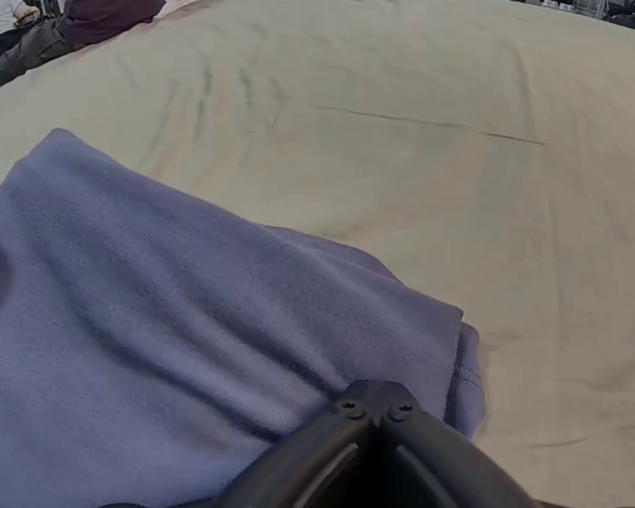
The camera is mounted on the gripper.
From where the picture was taken, the point at (503,455) is about 108 millimetres away.
Subtracting the depth of the point at (459,386) from that of the point at (578,121) gives 129 millimetres.
From the lens, the point at (371,314) is about 121 millimetres away.
From where the picture was taken, the point at (335,136) is about 252 millimetres away.
The point at (548,452) has a depth from the camera of 104 millimetres.
